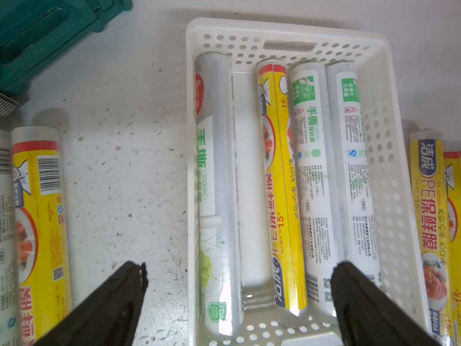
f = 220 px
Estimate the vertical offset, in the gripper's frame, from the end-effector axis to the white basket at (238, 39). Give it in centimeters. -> up: 7.6
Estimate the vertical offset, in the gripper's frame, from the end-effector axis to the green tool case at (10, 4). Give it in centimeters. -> up: 10.8
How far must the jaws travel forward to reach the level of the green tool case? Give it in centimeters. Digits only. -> 20.9
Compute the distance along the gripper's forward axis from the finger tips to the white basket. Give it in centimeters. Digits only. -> 22.4
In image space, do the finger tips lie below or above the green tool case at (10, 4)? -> below
